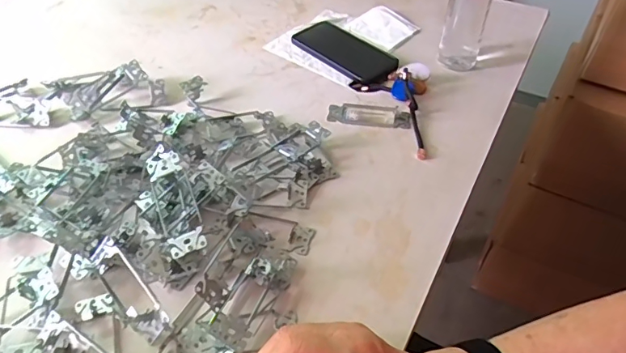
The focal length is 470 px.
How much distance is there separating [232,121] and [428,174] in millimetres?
250

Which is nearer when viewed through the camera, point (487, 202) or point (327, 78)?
point (327, 78)

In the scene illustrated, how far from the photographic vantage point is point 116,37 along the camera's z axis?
29.24 inches

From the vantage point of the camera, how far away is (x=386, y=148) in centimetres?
57.9

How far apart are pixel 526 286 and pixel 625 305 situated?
0.845m

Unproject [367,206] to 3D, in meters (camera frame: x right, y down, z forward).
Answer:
(0.060, 0.032, 0.514)

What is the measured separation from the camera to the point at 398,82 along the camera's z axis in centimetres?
63.7

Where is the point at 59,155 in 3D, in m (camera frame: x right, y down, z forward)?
(-0.284, -0.024, 0.524)

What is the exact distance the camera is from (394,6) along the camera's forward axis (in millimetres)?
808

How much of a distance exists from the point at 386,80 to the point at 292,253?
1.037ft

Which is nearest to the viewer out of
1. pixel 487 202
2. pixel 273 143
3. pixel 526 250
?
pixel 273 143

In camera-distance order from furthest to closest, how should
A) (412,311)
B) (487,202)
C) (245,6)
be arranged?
(487,202) → (245,6) → (412,311)

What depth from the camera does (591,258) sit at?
0.992 meters

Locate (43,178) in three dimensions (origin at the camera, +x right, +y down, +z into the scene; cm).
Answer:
(-29.2, 0.2, 50.6)

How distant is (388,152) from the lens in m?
0.575

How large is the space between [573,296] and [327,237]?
0.872 meters

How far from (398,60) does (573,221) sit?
543 mm

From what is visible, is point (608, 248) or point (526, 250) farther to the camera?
point (526, 250)

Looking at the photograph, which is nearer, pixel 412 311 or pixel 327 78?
pixel 412 311

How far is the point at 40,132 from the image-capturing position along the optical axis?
23.09 inches

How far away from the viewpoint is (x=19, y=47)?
76.3 cm

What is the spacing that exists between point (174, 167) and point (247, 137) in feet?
0.425

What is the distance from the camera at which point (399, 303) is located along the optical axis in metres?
0.431
